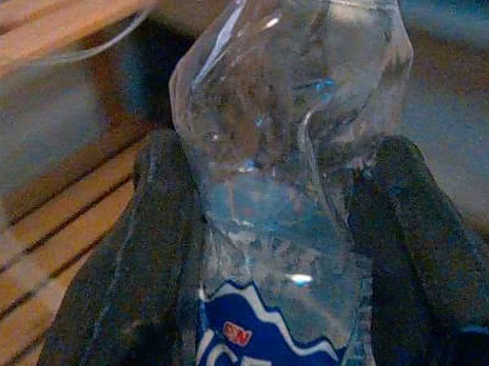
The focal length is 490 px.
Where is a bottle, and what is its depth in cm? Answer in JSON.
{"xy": [286, 92], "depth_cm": 8.2}
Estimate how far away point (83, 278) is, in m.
0.064
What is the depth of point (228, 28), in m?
0.087
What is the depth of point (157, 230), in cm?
7.0
